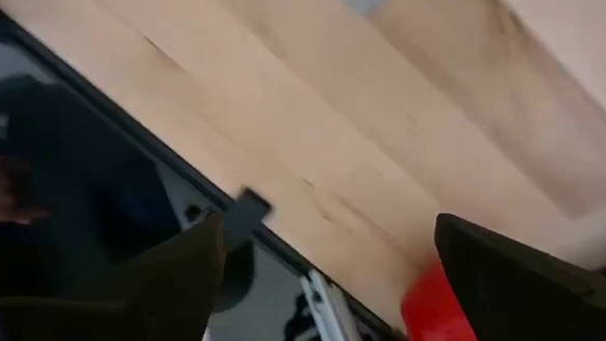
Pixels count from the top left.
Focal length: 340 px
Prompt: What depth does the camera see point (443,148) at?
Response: The depth is 18.8 cm.

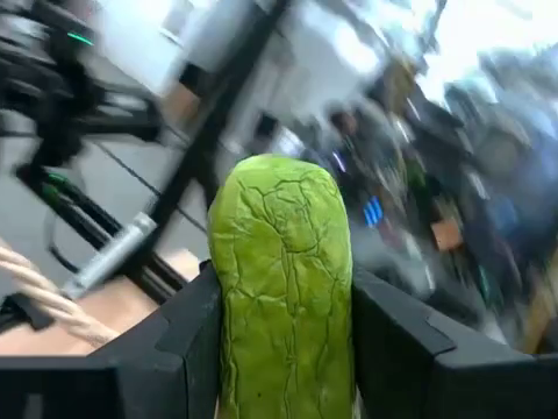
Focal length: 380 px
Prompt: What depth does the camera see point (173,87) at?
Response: The depth is 441.8 cm.

